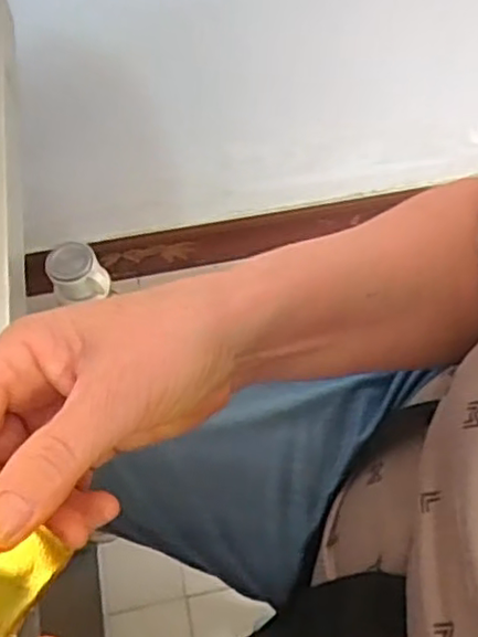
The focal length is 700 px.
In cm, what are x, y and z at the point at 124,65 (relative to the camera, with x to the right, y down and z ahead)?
(-14.7, -32.4, 87.8)

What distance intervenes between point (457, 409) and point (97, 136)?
0.788 m

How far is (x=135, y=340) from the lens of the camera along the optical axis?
246 millimetres

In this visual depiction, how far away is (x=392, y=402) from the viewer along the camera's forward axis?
17.37 inches

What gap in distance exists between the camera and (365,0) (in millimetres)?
828

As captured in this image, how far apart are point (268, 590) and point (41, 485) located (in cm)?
28.9

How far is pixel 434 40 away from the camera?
0.917 metres

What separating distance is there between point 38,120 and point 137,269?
344 millimetres

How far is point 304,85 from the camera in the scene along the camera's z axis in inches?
36.71

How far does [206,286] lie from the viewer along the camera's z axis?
0.276 m

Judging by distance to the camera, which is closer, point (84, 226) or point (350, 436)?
point (350, 436)

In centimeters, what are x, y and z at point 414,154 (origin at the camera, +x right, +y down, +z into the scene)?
(27.8, -26.1, 108.8)

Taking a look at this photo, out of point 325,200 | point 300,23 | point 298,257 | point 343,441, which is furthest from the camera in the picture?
point 325,200

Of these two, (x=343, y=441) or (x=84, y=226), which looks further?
(x=84, y=226)

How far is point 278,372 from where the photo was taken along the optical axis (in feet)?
1.035

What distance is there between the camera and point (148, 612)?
96.2 centimetres

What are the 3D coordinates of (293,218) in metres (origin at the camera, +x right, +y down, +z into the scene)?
(0.092, -0.171, 1.178)

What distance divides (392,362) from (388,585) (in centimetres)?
10.5

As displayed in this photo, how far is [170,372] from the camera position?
0.245 m

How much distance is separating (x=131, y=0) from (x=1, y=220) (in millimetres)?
544

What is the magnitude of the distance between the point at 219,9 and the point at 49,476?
0.719 metres

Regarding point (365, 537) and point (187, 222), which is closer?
point (365, 537)

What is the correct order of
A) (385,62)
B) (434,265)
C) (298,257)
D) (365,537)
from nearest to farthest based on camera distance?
(298,257), (434,265), (365,537), (385,62)
